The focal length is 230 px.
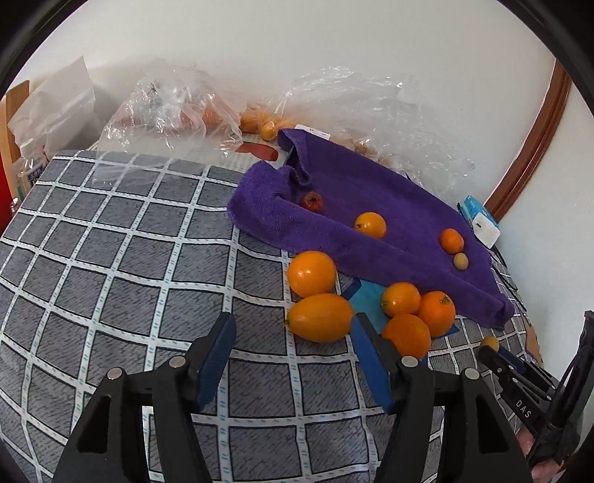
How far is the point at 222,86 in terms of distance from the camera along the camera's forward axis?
32.5cm

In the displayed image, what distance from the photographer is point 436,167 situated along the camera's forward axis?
383 millimetres

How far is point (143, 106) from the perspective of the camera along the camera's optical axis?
0.185m

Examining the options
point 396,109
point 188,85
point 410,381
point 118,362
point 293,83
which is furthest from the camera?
point 396,109

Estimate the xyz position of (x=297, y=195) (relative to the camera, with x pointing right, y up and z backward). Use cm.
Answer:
(0.3, 6.3, -22.7)

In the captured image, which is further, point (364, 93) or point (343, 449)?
point (364, 93)

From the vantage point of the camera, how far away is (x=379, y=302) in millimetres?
182

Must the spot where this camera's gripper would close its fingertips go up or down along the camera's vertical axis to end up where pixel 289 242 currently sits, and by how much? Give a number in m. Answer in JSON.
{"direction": "up", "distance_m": 0.047}

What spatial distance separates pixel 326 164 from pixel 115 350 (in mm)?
317

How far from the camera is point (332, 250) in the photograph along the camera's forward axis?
0.582 feet

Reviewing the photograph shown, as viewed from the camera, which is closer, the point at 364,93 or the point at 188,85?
the point at 188,85

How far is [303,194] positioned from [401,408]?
0.218 m

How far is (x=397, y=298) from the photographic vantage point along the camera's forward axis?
16.4 cm

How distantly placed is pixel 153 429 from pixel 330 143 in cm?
36.4

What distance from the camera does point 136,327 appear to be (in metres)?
0.106

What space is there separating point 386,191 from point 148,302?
13.45 inches

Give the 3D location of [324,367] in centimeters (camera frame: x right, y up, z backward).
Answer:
(1.9, -6.9, -13.0)

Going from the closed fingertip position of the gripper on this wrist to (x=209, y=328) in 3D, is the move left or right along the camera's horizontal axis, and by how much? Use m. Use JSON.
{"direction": "left", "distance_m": 0.048}

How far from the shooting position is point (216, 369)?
79 millimetres

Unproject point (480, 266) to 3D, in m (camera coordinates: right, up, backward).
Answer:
(0.287, -0.014, -0.263)

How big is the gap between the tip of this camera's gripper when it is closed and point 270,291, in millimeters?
32

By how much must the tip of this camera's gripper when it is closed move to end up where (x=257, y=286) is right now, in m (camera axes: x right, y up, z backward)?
(-0.025, 0.015, -0.024)

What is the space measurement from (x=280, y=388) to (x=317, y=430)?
0.111ft

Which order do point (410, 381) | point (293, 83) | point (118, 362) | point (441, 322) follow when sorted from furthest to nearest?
point (293, 83) > point (441, 322) > point (118, 362) > point (410, 381)

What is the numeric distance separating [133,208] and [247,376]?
0.523 ft

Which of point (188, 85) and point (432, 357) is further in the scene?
point (188, 85)

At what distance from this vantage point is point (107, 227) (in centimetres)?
13.5
